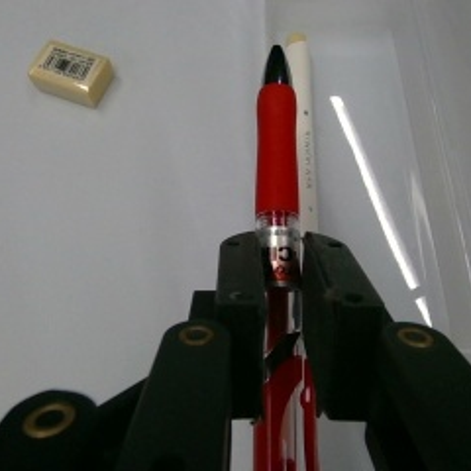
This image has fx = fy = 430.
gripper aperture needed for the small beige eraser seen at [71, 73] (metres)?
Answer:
0.024
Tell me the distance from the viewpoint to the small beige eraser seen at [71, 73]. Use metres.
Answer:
0.199
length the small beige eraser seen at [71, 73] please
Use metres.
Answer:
0.035
